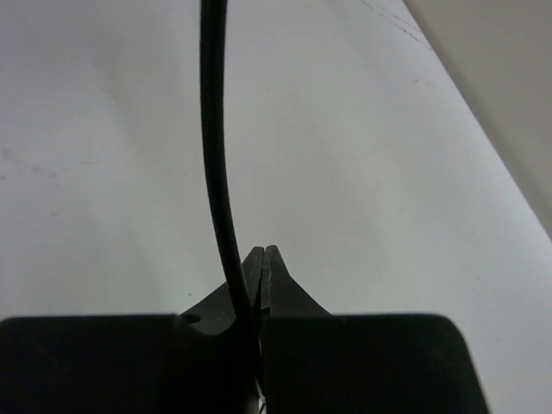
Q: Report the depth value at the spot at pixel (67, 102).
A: Approximately 391 millimeters
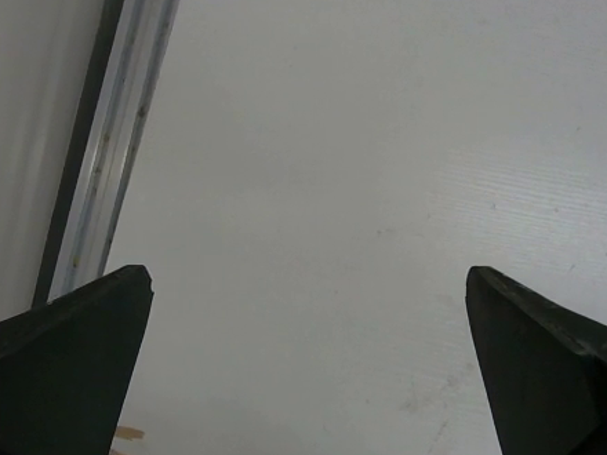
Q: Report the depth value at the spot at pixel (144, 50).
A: Approximately 457 millimeters
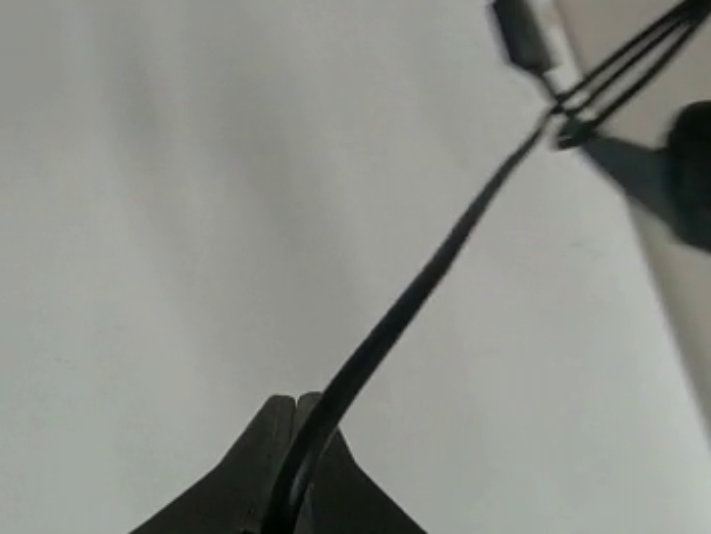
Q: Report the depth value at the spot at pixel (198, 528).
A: Approximately 83 millimeters
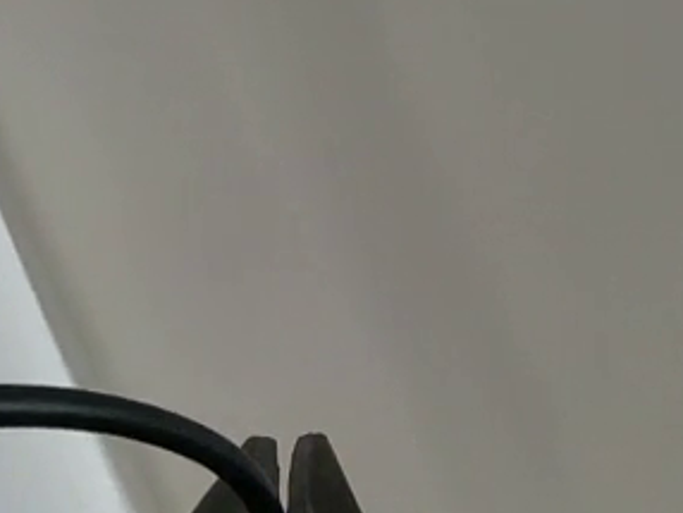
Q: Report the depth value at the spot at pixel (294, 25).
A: Approximately 526 millimeters
